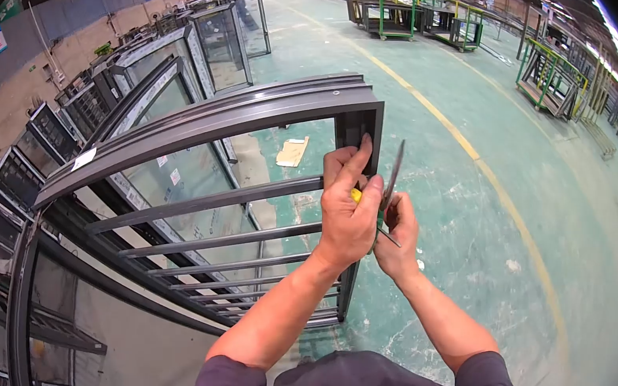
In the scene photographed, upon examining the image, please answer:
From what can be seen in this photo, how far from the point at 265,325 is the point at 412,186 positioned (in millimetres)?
1838

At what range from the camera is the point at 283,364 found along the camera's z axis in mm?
1136

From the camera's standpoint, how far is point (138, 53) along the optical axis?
1.012 m

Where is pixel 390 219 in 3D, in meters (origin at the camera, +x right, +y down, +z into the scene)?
(0.140, 0.043, 0.402)

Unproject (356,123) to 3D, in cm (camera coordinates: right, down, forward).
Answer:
(6.0, -8.8, 29.5)

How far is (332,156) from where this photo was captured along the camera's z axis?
0.323m

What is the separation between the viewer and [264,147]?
227.4cm

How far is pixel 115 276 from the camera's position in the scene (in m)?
0.485

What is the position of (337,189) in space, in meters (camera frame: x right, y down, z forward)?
(0.033, -0.004, 0.282)

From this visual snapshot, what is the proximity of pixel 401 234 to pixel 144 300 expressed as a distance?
750 millimetres

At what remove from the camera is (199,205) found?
377mm

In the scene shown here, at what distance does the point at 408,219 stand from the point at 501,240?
1.823 m

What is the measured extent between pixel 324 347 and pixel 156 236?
1120 mm

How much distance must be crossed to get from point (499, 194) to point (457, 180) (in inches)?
17.73

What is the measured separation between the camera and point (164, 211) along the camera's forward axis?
373 mm

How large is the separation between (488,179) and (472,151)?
1.093 ft

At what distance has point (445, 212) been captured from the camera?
1668 mm

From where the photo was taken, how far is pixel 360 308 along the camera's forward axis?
135.3 centimetres
